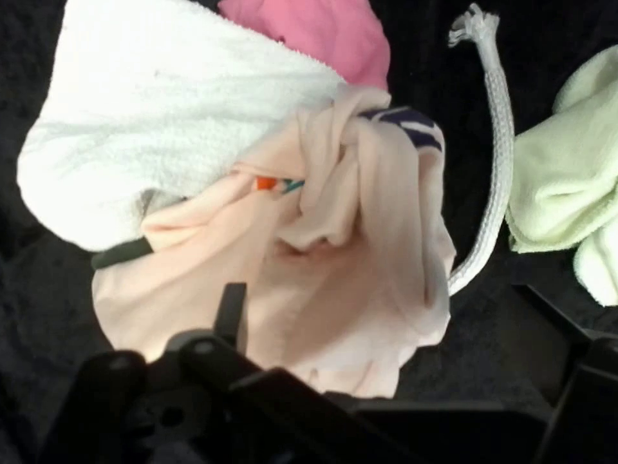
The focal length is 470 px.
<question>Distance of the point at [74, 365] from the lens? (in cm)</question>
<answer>Approximately 36.7 cm.</answer>
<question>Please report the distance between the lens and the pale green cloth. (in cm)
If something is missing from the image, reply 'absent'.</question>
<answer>I'd say 29.0 cm.</answer>
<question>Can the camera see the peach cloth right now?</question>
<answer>yep</answer>
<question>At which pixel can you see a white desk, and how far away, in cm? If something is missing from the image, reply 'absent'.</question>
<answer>absent</answer>
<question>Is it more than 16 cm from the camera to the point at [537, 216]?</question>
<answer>yep</answer>
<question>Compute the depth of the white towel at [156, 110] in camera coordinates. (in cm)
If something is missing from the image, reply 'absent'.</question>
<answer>Somewhere near 25.8 cm.</answer>
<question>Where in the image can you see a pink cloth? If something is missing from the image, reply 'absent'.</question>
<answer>[323, 39]</answer>
